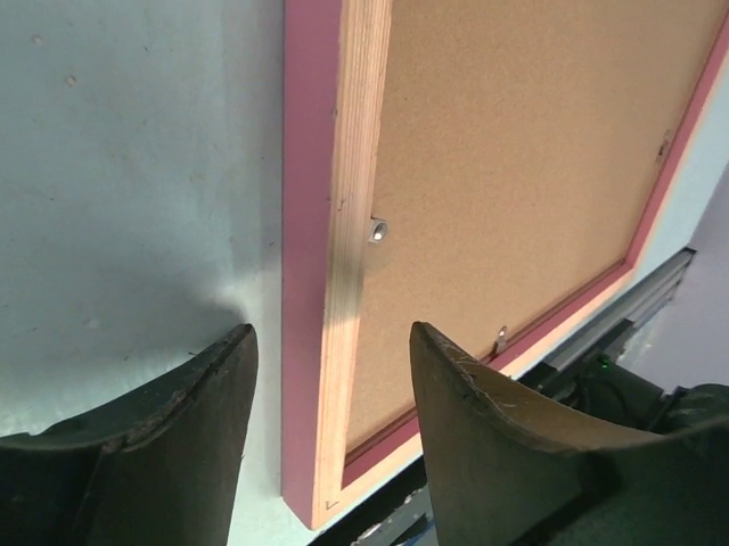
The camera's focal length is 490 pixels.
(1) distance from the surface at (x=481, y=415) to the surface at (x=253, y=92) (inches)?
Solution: About 3.5 in apart.
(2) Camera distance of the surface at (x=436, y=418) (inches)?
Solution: Roughly 4.3 in from the viewpoint.
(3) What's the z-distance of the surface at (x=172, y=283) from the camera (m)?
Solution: Close to 0.123 m.
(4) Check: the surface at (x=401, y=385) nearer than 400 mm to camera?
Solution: yes
